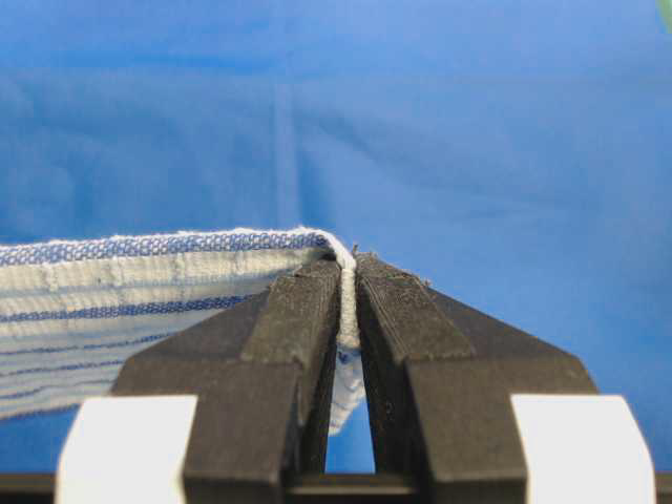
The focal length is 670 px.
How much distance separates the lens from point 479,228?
349 millimetres

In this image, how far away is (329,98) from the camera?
1.230 feet

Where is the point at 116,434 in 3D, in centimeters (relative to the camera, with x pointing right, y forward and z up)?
(-2.2, 6.9, -1.9)

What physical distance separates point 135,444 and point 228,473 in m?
0.011

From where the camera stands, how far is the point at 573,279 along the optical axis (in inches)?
13.47

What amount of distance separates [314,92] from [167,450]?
32.7 cm

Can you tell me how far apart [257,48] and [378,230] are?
13.2 cm

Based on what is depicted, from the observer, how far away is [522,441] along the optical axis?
6.6cm

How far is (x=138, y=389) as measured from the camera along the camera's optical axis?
7.6 cm

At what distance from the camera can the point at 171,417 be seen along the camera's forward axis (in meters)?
0.071

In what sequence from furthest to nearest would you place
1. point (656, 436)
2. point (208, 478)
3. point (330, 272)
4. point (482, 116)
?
point (482, 116) → point (656, 436) → point (330, 272) → point (208, 478)

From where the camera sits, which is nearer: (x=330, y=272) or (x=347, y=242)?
(x=330, y=272)

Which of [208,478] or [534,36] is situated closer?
[208,478]

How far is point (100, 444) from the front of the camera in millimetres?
68

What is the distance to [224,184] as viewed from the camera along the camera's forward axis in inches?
13.58

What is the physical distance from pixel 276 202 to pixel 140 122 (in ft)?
0.285

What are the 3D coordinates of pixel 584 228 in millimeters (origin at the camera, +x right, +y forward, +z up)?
(140, 356, 11)

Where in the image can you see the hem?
[159,249]
